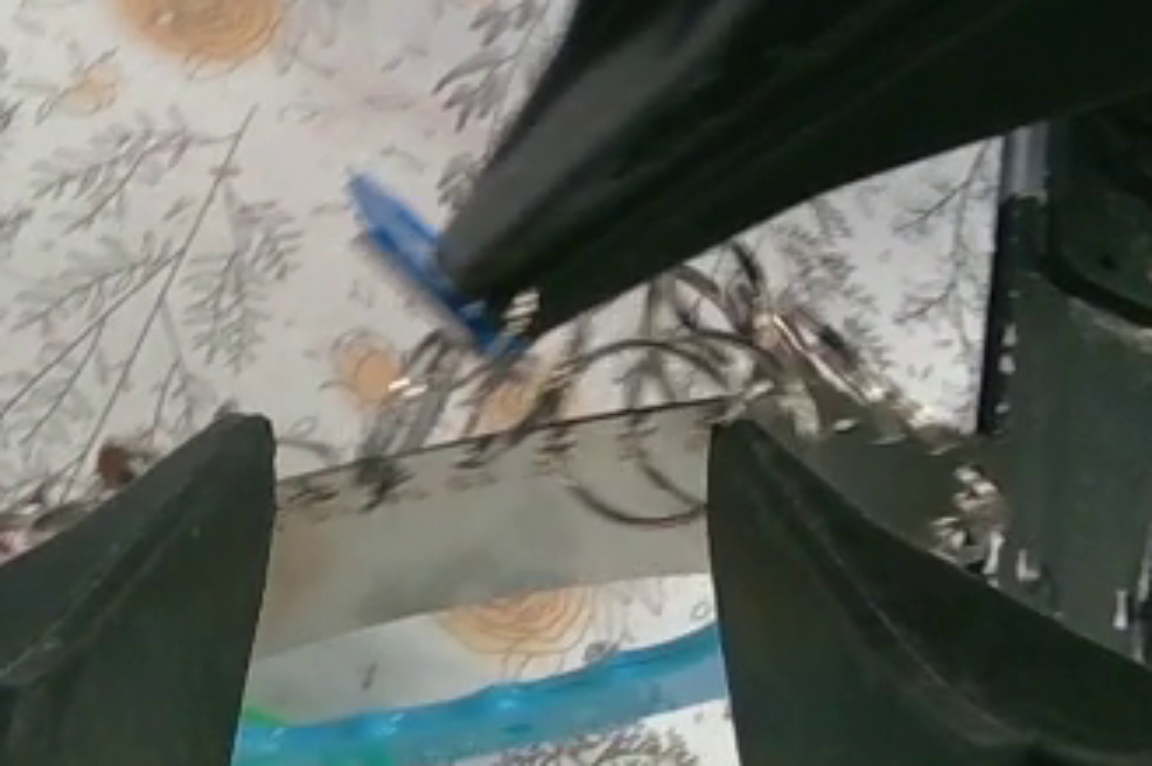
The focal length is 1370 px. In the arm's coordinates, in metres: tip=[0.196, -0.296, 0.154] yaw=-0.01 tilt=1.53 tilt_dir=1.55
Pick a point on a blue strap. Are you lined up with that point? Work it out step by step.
Blue strap: at (334, 743)
Where the gripper would land if it went straight down: (424, 538)
Offset right in the picture ~ 0.008 m, after correcting for the viewing angle (in raw pixels, the point is left of the landing spot)
Offset up in the picture ~ 0.008 m, after correcting for the viewing angle (in raw pixels, the point is below the landing spot)
Picture right, in the arm's axes = (cos(yaw), sin(yaw)) = (cos(-0.01), sin(-0.01)) = (1.000, -0.010)
Picture up, in the arm's axes = (-sin(yaw), cos(yaw)) = (0.010, 1.000)
Move = offset right * picture right + offset up * picture up = 0.008 * (1.000, -0.010) + 0.008 * (0.010, 1.000) = (0.008, 0.008) m
Target = tip + move = (0.196, -0.296) + (0.008, 0.008) = (0.204, -0.288) m
Distance to move = sqrt(0.008**2 + 0.008**2) = 0.011 m
Lined up (within 0.02 m)? 0.011 < 0.02, so yes
